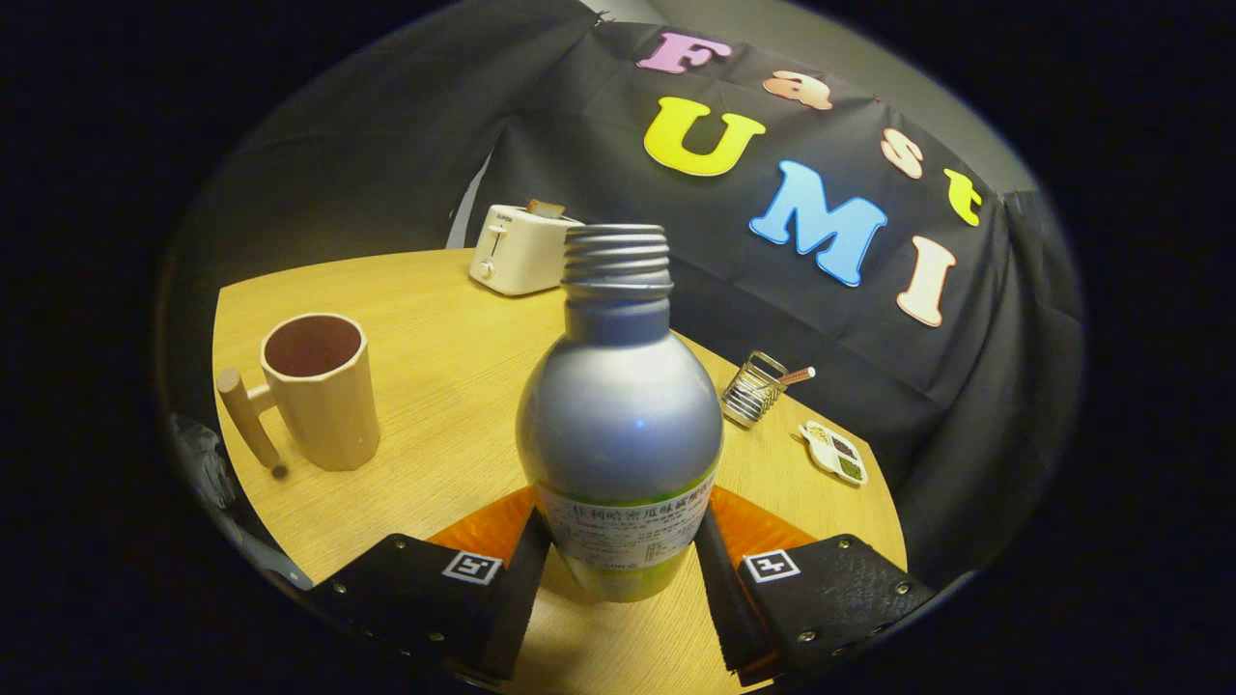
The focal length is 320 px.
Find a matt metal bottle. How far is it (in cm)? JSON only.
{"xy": [621, 415], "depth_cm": 7.4}
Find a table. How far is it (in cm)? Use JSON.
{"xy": [435, 319], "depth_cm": 42.6}
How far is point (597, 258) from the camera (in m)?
0.074
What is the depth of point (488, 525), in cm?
9.6
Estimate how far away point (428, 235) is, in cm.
88.5
